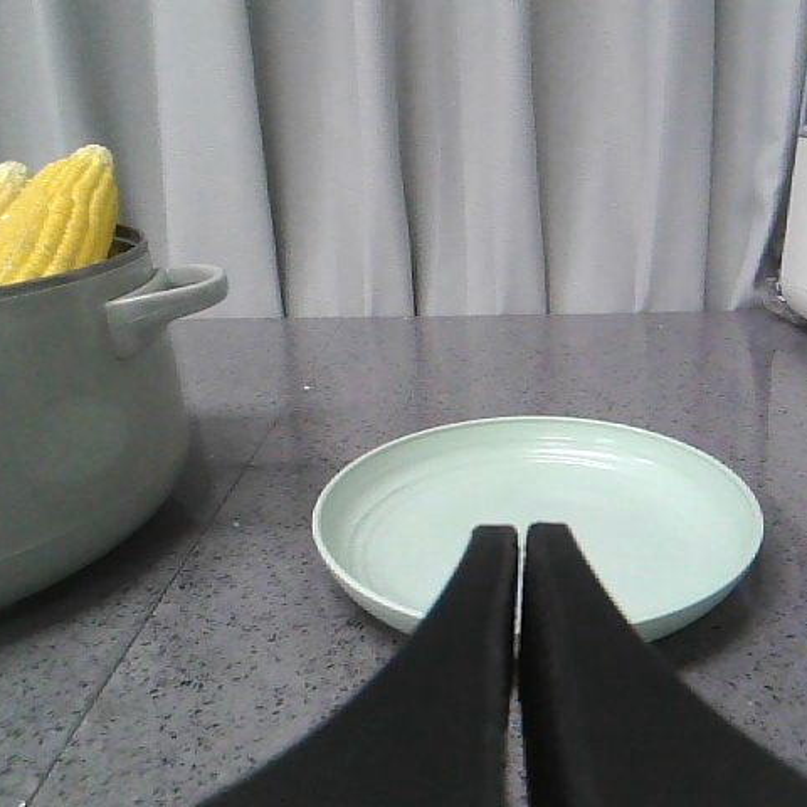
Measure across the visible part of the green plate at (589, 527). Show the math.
Physical size ≈ 19.2 cm
Opposite edges: (313, 518), (760, 534)
Apparent size = √((760 − 313)² + (534 − 518)²) = 447 px
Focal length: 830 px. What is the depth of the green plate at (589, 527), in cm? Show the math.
Depth = focal length × physical size ÷ apparent size = 830 × 19.2 ÷ 447 = 35.7 cm
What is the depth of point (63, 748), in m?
0.28
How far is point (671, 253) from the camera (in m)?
0.80
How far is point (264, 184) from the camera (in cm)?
75.7
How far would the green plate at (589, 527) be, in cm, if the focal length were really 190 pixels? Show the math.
Depth = focal length × physical size ÷ apparent size = 190 × 19.2 ÷ 447 = 8.2 cm
